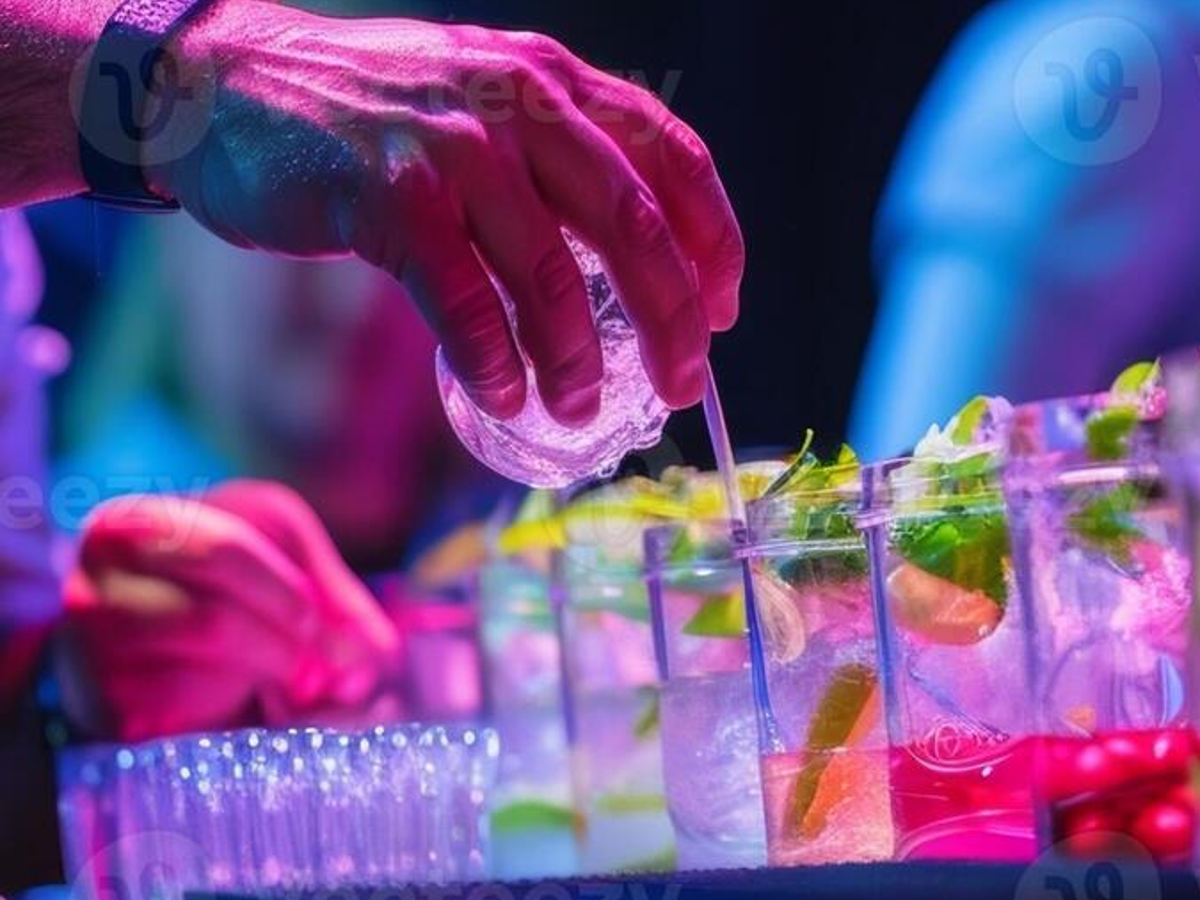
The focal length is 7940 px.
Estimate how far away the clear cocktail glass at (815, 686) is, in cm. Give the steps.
Edge pixels: (795, 460), (834, 863)
Real span ≈ 11.1 cm
Span in pixels = √((834 − 795)² + (863 − 460)²) = 405 px
Distance from the camera = focal length × real span ÷ span in pixels = 7940 × 11.1 ÷ 405 = 217.6 cm
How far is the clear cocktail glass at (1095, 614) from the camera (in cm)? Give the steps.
Edge pixels: (1129, 367), (1163, 863)
Real span ≈ 13.4 cm
Span in pixels = √((1163 − 1129)² + (863 − 367)²) = 497 px
Distance from the camera = focal length × real span ÷ span in pixels = 7940 × 13.4 ÷ 497 = 214.1 cm
